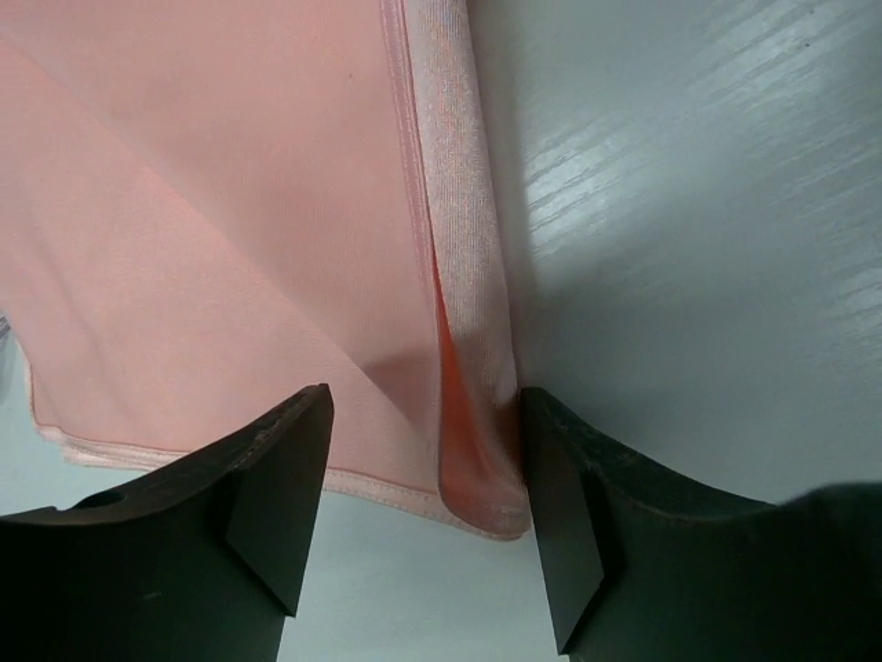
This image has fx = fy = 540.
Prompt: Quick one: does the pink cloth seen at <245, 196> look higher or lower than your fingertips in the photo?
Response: In the photo, the pink cloth seen at <245, 196> appears higher than the fingertips.

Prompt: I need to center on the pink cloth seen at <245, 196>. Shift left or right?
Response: I'm going with left.

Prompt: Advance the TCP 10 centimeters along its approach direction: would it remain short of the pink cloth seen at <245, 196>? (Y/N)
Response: N

